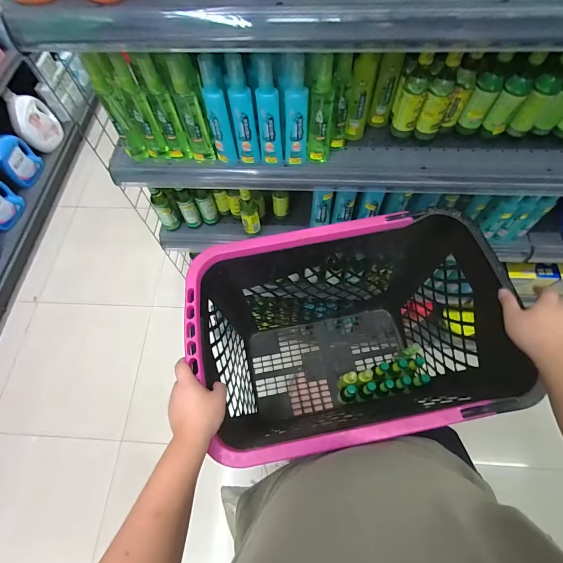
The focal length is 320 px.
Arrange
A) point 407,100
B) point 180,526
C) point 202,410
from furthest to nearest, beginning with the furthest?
1. point 407,100
2. point 202,410
3. point 180,526

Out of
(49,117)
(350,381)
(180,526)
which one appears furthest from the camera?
(49,117)

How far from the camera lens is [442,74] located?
0.48 metres

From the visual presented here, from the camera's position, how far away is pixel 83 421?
1639 millimetres

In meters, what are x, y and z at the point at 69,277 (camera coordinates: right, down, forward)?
(-1.181, -0.024, 1.785)

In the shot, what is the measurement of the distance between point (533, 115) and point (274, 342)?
30.40 inches

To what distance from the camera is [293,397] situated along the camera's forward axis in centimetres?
91.4

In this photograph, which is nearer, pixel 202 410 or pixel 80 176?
pixel 202 410

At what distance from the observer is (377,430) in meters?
0.47

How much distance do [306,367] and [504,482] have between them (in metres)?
0.87

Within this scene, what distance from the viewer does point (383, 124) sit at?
590 millimetres

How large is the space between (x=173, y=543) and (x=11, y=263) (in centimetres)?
179.5

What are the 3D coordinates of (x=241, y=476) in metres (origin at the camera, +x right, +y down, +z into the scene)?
(-0.114, 0.560, 0.923)

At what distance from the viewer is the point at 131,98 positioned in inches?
18.92

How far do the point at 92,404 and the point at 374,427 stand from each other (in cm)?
170.3

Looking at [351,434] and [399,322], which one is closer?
[351,434]

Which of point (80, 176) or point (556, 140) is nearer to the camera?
point (556, 140)

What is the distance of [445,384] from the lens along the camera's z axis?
756 mm

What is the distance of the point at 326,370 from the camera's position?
939mm

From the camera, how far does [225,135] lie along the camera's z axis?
1.713 ft

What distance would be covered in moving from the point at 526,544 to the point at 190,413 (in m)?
0.38

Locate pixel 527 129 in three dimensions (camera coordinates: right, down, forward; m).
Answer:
(0.417, -0.257, 0.542)

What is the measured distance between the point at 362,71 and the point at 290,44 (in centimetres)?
11.8
